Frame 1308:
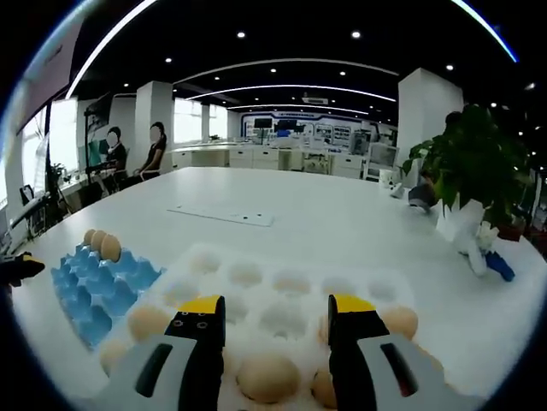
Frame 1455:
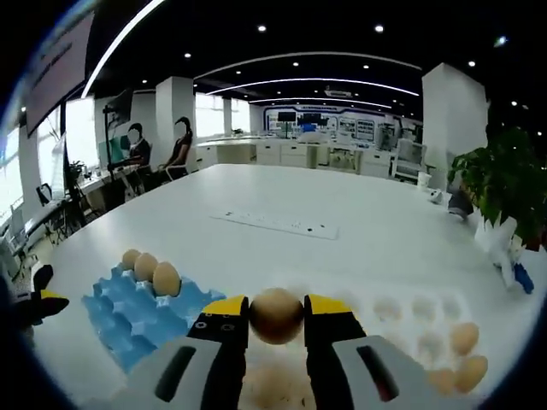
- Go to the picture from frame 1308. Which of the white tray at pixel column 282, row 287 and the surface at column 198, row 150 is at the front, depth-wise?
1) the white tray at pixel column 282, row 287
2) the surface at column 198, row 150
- 1
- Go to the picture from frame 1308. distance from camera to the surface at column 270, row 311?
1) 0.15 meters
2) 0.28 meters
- 1
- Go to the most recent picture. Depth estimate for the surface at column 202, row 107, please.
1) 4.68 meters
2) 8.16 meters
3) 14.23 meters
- 1
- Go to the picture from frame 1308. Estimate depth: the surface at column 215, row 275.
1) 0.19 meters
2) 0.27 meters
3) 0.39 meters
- 1
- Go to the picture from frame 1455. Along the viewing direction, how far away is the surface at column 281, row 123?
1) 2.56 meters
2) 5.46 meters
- 2
